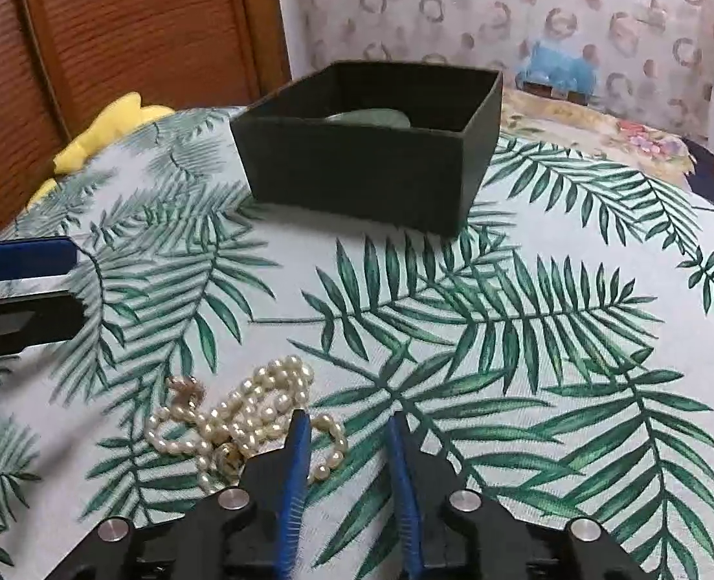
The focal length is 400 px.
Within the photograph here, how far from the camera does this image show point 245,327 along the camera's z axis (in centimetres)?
16.8

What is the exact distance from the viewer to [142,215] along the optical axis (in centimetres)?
25.4

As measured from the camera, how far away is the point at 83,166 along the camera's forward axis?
0.36m

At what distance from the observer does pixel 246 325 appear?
6.64 inches

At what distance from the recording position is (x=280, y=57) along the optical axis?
2071 millimetres

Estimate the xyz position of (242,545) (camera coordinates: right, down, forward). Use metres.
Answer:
(-0.022, 0.048, 0.063)

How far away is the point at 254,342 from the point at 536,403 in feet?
0.37

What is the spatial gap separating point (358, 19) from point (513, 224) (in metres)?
2.17

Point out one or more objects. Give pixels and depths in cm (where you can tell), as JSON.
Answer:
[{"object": "necklace", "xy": [248, 414]}, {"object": "box", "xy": [371, 149], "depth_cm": 17.7}]

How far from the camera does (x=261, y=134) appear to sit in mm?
197

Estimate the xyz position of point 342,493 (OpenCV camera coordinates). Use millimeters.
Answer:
(-5, 64, 114)

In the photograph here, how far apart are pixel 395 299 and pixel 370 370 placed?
0.04 meters

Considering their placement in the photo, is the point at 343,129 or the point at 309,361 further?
the point at 343,129

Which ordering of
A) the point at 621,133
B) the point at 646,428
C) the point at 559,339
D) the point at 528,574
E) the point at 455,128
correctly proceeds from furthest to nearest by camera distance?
the point at 621,133 > the point at 455,128 > the point at 559,339 > the point at 646,428 > the point at 528,574

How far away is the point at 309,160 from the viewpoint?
19.7cm

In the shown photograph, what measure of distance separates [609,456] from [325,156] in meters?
0.18

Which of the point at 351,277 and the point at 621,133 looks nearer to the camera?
the point at 351,277

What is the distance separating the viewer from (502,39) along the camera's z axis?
62.64 inches
